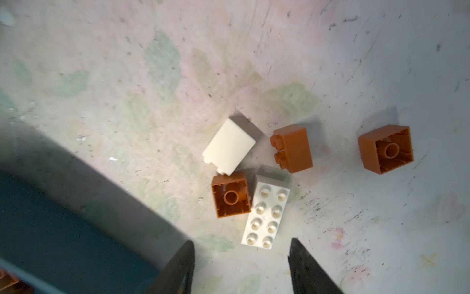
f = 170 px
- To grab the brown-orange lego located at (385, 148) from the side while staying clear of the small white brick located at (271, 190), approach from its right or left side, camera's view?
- Right
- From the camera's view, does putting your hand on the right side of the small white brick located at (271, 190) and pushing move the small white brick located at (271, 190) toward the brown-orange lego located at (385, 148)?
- No
